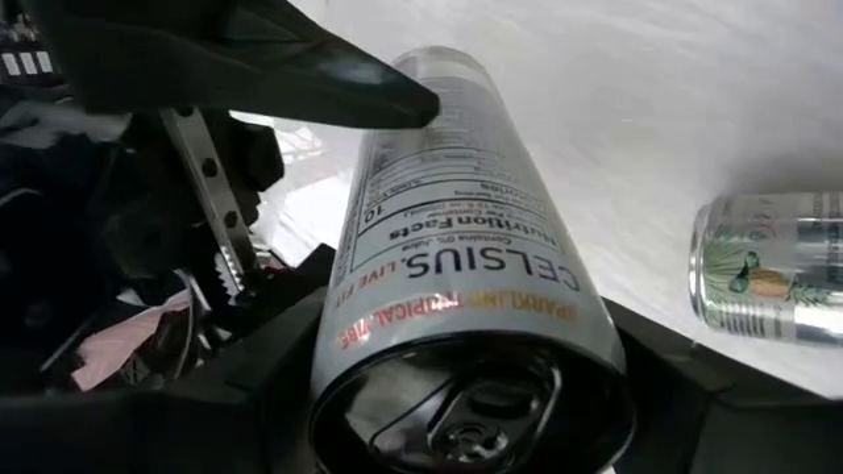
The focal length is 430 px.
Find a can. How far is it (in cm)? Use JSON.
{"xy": [765, 271], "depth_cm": 14.2}
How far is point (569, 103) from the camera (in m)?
0.230
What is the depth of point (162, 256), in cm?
15.4
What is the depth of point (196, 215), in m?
0.159
